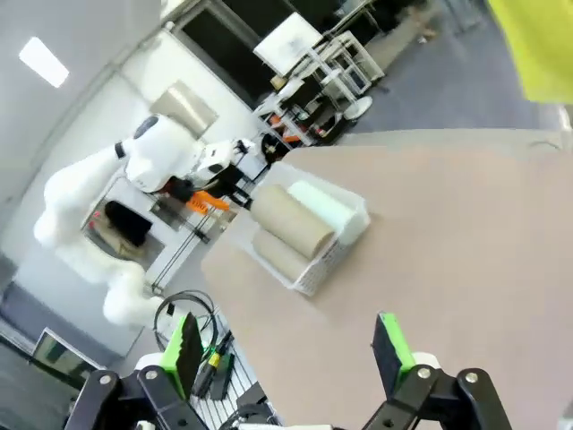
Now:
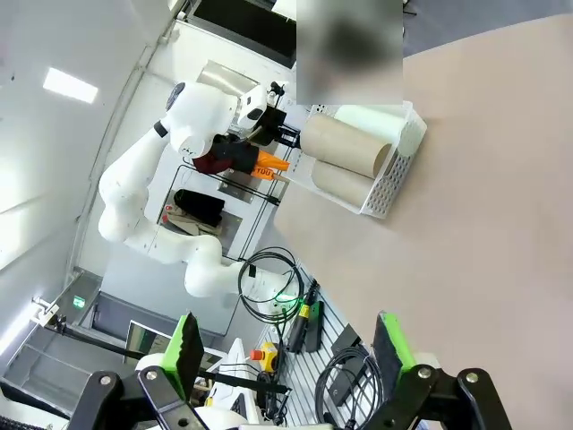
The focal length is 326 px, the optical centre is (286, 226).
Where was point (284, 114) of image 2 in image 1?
[242, 174]
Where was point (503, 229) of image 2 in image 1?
[422, 337]
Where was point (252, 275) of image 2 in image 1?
[170, 313]
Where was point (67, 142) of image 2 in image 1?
[22, 120]
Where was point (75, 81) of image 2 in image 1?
[50, 60]
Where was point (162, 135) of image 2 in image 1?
[119, 156]
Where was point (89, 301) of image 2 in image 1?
[1, 286]
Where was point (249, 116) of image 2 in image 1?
[209, 168]
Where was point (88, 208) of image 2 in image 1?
[21, 192]
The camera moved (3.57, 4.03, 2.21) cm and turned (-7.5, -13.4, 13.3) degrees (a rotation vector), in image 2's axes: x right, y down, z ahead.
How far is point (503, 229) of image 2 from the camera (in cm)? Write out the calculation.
Same point in image 1: (422, 337)
Lens distortion: too large to triangulate
Depth by eye: about 32.8 cm
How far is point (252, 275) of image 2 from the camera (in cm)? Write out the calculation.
Same point in image 1: (170, 313)
Lens distortion: too large to triangulate
Depth by eye: about 106.6 cm
